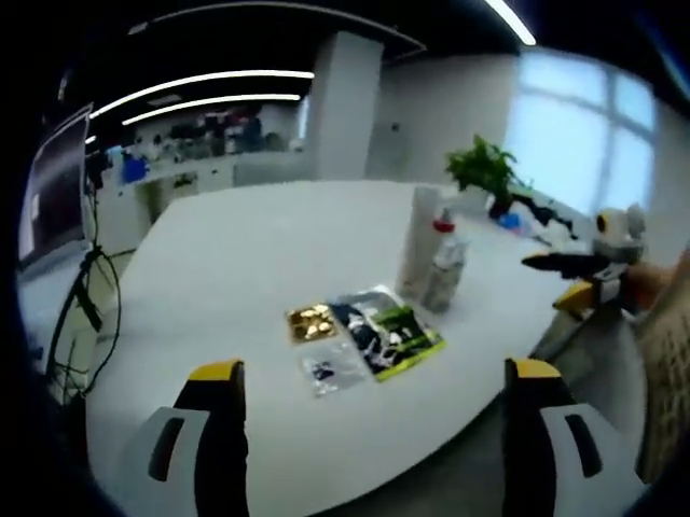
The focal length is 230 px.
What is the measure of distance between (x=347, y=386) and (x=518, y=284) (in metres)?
0.463

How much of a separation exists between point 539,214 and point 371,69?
8.466ft

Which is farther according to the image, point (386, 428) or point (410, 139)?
point (410, 139)

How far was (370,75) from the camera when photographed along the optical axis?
7.014 feet

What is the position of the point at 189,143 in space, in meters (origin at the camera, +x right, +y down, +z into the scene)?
(-3.135, -2.140, 2.675)

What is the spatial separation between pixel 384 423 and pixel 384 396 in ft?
0.113

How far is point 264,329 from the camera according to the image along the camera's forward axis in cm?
28.6

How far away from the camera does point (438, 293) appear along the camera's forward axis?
1.127ft

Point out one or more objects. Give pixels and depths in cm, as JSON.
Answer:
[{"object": "potted plant", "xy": [485, 170], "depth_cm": 82.4}]

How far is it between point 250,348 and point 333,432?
0.488 feet

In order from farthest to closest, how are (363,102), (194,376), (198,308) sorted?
1. (363,102)
2. (198,308)
3. (194,376)

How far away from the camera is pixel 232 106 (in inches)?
131.28

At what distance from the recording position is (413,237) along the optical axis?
0.330 meters

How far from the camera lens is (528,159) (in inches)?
64.19

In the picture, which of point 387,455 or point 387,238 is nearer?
point 387,455

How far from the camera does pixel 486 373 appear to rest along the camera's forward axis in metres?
0.257

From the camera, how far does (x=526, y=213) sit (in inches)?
31.73

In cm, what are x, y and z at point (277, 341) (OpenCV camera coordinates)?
(-11.6, 10.0, 27.1)
